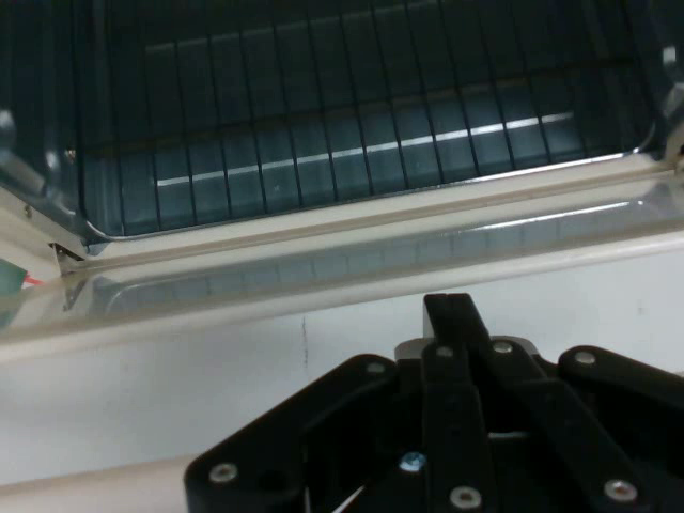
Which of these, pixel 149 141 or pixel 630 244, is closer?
pixel 630 244

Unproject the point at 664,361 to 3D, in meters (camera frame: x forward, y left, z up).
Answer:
(0.438, -0.216, -0.071)

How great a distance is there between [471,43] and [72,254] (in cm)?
31.7

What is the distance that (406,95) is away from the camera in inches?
18.75

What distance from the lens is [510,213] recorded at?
43.4cm

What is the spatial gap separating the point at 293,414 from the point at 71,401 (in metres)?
0.386

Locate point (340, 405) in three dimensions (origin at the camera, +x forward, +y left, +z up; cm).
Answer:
(12.8, 0.0, -3.0)

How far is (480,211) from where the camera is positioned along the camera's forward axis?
1.437ft

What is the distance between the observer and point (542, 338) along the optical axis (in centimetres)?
44.9

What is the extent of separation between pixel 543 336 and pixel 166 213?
27.6 centimetres

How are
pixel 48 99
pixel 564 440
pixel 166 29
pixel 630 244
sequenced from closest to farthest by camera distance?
pixel 564 440 → pixel 630 244 → pixel 48 99 → pixel 166 29

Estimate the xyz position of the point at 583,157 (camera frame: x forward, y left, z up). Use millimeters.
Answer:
(447, -165, 67)

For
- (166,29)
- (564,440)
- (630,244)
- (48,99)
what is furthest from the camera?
(166,29)

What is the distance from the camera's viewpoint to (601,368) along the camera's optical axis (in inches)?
5.50

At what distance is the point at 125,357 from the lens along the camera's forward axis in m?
0.466

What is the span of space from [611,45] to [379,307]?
245 millimetres

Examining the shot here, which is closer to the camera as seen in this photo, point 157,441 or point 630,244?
point 630,244

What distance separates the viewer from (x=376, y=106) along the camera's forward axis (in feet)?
1.560

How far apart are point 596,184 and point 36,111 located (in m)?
0.357

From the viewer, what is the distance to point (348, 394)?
13.1 centimetres

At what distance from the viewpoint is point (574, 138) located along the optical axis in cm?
45.1

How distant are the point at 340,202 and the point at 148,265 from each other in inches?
5.41

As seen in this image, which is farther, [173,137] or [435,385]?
[173,137]
